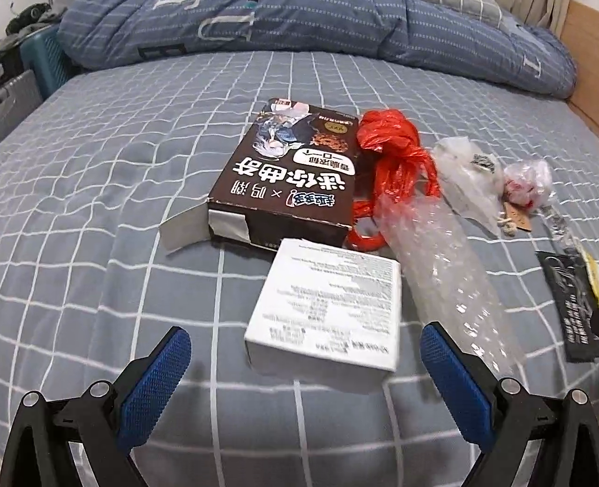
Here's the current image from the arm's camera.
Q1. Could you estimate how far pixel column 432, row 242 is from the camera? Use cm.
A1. 16.6 cm

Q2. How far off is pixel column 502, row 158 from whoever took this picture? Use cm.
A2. 32.1 cm

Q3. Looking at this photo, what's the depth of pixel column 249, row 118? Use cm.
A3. 33.3 cm

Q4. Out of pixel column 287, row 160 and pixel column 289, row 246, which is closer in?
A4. Pixel column 289, row 246

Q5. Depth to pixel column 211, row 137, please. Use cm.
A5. 29.8 cm

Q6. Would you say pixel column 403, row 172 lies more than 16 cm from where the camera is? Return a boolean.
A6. True

